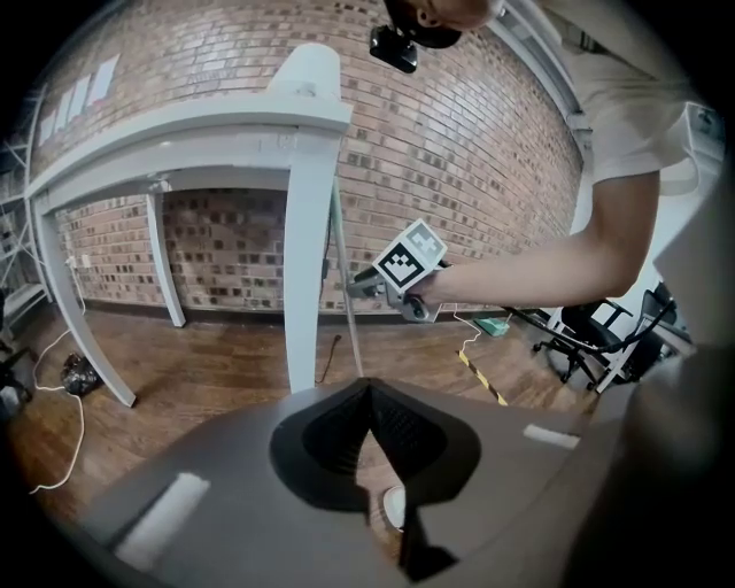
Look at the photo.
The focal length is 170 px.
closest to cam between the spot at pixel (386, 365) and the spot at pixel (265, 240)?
The spot at pixel (265, 240) is the nearer one.

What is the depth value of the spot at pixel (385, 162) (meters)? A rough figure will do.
About 0.67 m.

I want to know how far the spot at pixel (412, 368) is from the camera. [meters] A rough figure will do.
Its depth is about 0.82 m.

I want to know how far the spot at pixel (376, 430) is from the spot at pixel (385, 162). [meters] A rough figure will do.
About 0.90 m apart.

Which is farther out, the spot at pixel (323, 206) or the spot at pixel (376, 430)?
Farther: the spot at pixel (323, 206)

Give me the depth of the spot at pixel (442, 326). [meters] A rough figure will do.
Its depth is about 1.21 m.

